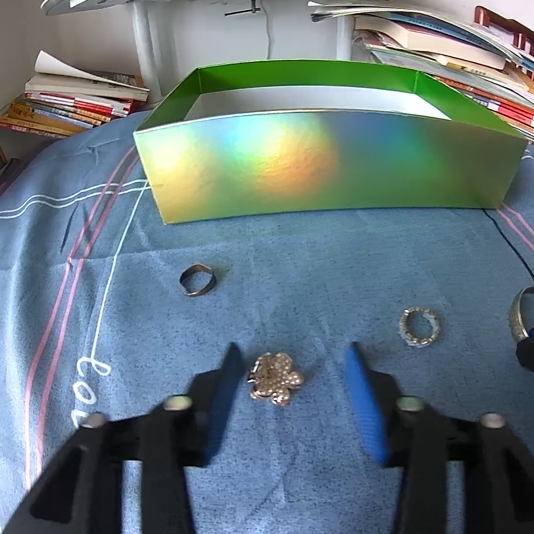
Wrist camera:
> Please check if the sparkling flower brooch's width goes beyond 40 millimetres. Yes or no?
No
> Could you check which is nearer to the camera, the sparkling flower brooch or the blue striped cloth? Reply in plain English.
The sparkling flower brooch is the nearer one.
